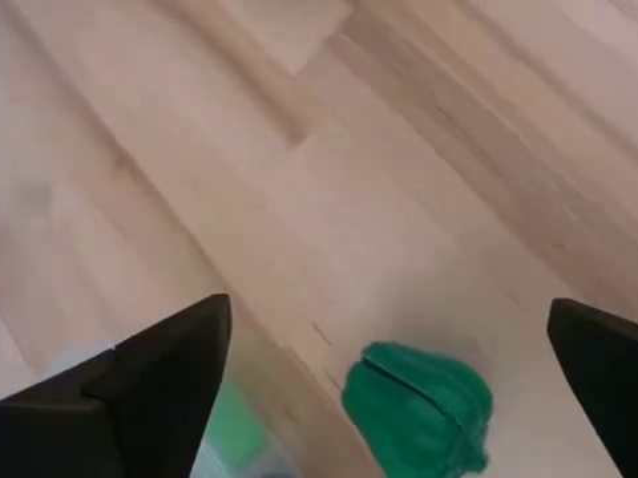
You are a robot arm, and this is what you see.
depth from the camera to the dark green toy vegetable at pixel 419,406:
5.5 inches
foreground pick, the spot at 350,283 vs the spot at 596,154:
the spot at 596,154
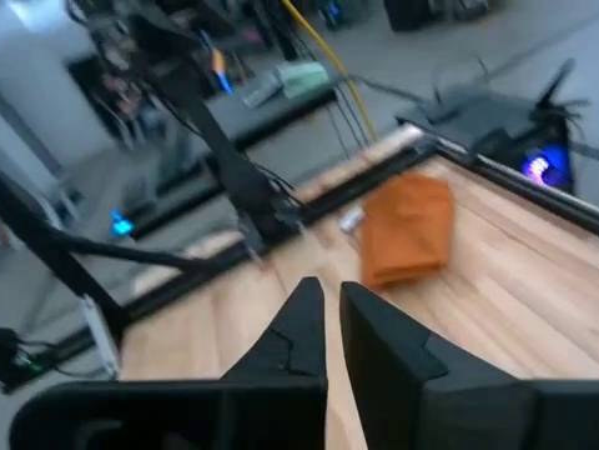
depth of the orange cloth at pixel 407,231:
25.0 inches
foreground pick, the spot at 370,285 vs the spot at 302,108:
the spot at 370,285
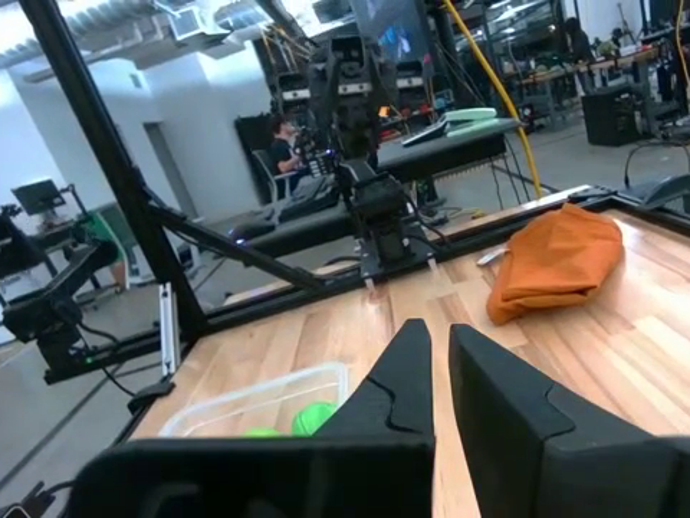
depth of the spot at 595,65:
169.8 inches
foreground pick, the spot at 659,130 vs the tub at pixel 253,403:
the tub at pixel 253,403
